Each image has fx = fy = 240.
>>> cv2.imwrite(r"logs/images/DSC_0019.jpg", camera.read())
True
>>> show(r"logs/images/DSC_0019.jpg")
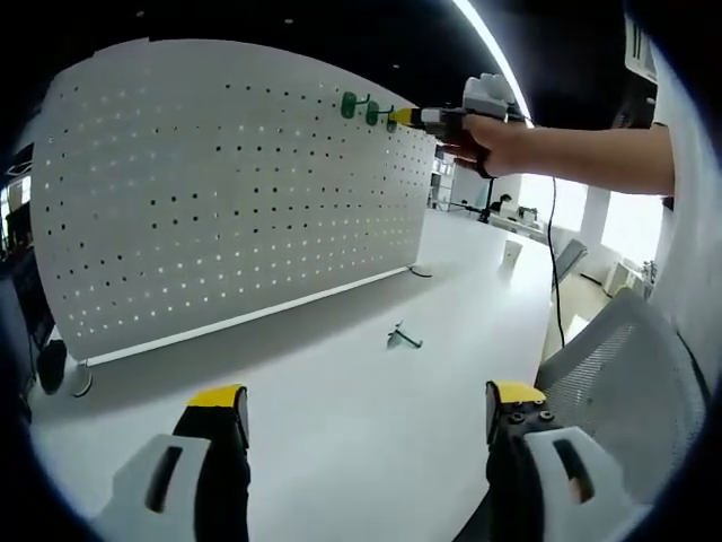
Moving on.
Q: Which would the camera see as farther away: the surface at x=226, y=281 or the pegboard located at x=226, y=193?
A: The surface at x=226, y=281.
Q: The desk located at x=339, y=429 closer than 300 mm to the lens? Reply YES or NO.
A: YES.
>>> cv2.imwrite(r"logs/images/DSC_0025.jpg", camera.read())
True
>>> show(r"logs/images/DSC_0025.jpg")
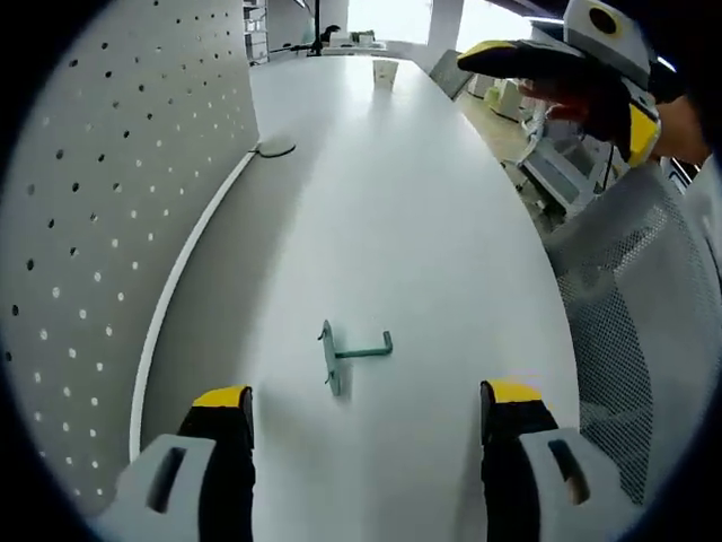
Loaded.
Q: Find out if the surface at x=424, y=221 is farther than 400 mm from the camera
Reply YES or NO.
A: NO.
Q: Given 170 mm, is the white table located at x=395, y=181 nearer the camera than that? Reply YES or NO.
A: NO.
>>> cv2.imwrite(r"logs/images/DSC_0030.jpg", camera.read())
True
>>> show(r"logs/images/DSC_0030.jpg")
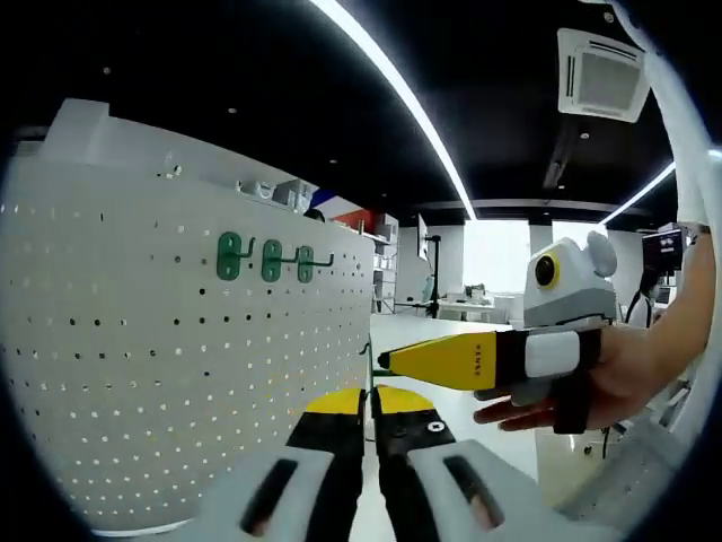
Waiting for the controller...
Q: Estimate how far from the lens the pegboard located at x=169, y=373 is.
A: About 140 mm.
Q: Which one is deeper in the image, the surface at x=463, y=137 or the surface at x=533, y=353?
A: The surface at x=463, y=137.
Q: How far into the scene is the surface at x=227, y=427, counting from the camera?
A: About 182 mm.
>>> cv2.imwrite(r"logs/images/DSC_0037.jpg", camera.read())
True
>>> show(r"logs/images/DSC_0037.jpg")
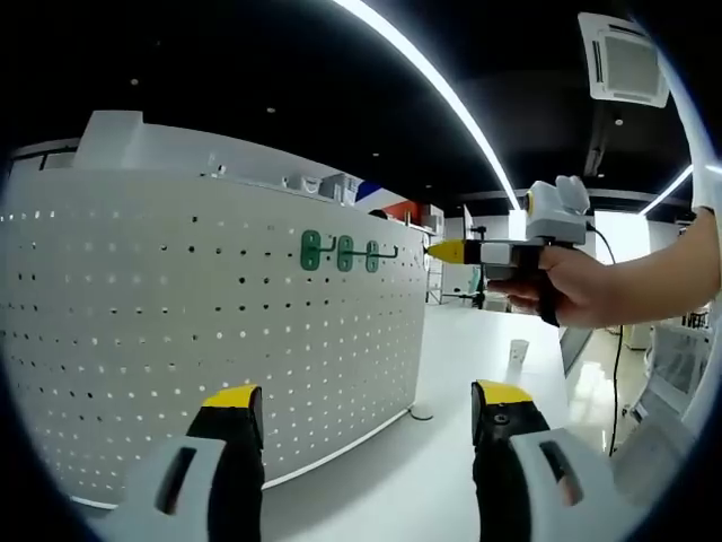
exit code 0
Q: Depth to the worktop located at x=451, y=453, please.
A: About 300 mm.
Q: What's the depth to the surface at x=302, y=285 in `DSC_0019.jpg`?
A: About 368 mm.
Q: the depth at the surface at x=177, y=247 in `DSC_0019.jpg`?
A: About 208 mm.
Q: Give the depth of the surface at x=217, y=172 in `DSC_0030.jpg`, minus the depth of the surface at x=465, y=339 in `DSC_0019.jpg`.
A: 1870 mm.
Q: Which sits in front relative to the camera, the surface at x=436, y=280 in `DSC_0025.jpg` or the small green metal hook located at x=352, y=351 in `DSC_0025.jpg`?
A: The small green metal hook located at x=352, y=351 in `DSC_0025.jpg`.
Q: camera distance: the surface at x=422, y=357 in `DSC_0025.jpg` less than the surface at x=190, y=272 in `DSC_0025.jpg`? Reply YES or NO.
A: YES.
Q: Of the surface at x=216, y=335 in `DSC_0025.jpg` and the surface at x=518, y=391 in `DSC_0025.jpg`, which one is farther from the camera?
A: The surface at x=216, y=335 in `DSC_0025.jpg`.
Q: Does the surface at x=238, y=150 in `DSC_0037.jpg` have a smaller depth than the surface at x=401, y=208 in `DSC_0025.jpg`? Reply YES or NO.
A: NO.
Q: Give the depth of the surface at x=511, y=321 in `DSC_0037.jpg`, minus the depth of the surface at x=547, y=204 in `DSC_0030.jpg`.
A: -2314 mm.
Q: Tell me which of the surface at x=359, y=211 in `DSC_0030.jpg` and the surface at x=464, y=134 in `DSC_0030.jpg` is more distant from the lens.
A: The surface at x=359, y=211 in `DSC_0030.jpg`.
